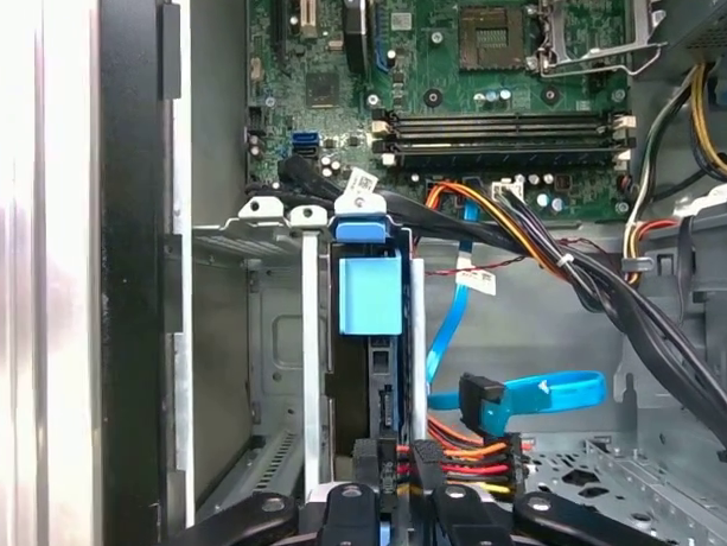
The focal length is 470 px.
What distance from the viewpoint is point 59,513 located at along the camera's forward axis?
32.0cm

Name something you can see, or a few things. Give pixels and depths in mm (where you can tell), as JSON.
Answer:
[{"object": "motherboard", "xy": [497, 62], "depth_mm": 301}, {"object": "blue disk wire", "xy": [544, 391]}, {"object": "coloured disk wire", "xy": [482, 470]}]

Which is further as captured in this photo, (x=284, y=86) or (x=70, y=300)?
(x=70, y=300)

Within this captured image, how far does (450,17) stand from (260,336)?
0.795ft

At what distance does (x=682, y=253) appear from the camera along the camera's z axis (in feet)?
0.77

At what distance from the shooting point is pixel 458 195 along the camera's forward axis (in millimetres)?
271

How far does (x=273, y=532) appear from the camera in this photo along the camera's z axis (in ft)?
0.31

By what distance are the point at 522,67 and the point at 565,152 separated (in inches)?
2.78

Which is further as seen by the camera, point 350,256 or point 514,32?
point 514,32

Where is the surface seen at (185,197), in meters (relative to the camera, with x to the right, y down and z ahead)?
(-0.058, -0.024, 0.153)

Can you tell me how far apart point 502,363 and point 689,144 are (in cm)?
18.7

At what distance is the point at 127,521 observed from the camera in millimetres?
143

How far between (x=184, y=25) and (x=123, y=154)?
48mm

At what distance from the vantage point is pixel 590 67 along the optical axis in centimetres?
29.7

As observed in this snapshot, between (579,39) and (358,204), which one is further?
(579,39)

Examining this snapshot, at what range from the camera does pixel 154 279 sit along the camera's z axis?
14.5 centimetres

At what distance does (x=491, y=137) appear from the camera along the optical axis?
290mm

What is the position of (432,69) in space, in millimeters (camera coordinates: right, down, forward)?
(44, -131, 304)
